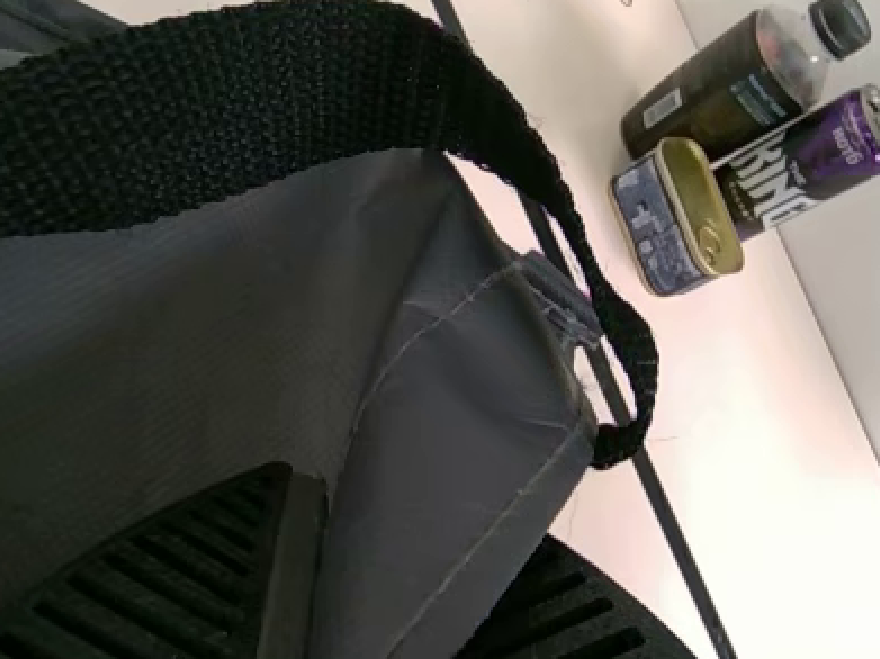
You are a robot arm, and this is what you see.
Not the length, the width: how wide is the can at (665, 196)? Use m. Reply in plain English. I'd say 0.066 m.
